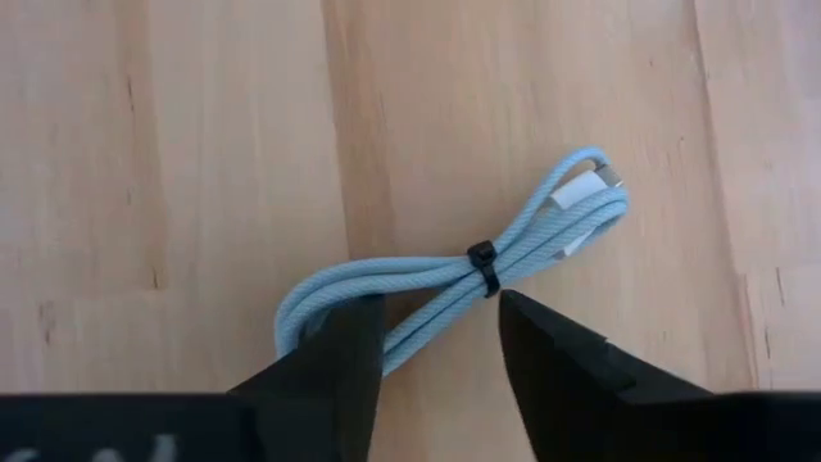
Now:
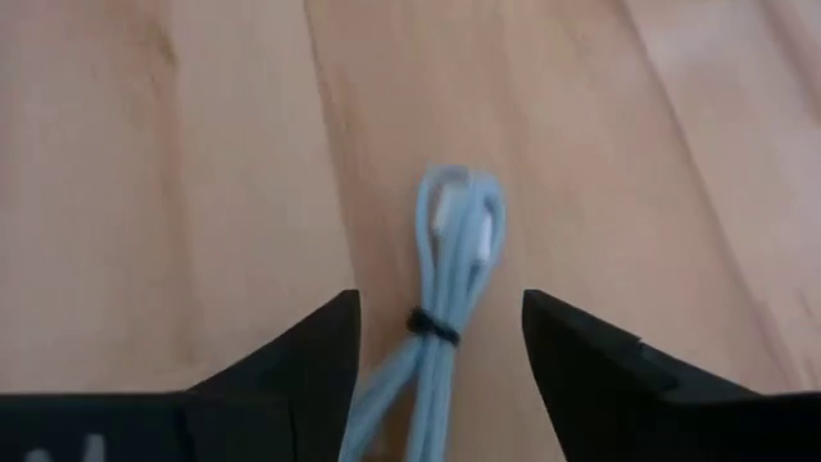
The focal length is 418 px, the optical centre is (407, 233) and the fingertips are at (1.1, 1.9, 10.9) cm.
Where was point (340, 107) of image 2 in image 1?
[345, 25]
